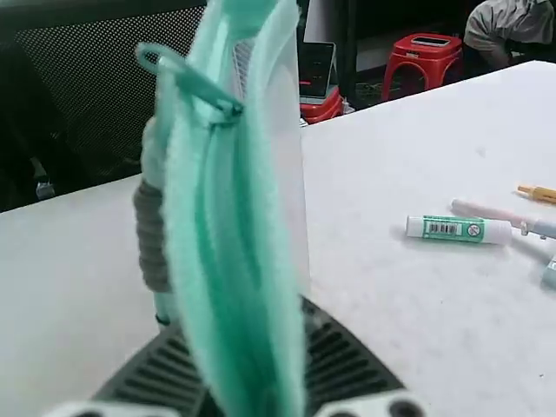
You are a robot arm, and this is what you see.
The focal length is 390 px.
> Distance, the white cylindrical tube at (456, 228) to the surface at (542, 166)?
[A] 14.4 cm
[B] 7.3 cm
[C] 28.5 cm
A
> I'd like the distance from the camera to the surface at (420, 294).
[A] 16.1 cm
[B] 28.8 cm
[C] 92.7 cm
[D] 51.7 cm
B
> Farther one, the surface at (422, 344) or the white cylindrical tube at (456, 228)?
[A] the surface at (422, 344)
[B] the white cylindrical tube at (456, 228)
B
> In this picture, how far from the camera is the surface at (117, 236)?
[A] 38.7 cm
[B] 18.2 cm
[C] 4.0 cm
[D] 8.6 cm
A
